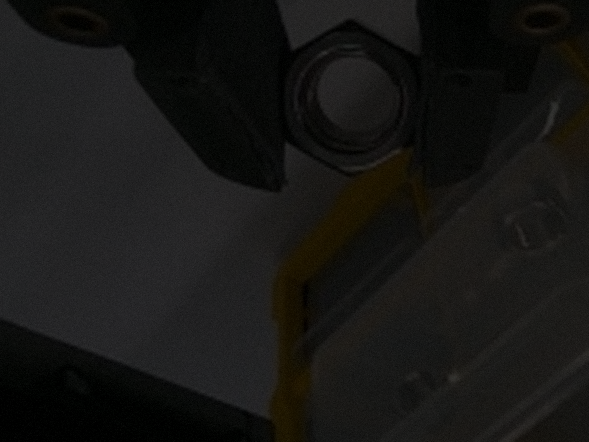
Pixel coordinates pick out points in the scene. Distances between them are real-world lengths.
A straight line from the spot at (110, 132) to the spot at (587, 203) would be 33.2 cm long.
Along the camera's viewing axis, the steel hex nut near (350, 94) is 42.2 cm out.
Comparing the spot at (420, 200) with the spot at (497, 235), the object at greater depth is the spot at (420, 200).
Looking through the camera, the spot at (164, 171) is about 45.9 cm away.
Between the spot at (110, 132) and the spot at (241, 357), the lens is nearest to the spot at (110, 132).
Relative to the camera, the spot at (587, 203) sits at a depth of 16.8 cm.
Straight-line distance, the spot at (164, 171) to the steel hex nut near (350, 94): 12.8 cm.
